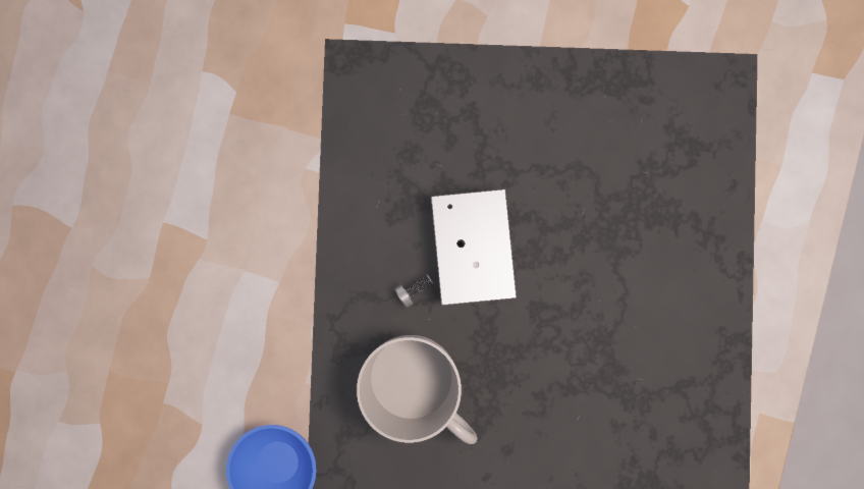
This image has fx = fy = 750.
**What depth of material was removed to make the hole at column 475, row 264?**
1.0 centimetres

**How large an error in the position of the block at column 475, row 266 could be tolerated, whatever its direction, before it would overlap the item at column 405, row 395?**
3.4 centimetres

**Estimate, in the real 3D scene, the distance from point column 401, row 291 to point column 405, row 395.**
10.4 centimetres

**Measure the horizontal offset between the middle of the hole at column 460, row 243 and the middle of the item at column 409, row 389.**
13.9 centimetres

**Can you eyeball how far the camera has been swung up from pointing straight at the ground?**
2°

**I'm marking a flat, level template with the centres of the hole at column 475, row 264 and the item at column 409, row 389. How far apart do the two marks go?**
12.6 centimetres

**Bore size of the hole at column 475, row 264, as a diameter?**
0.7 centimetres

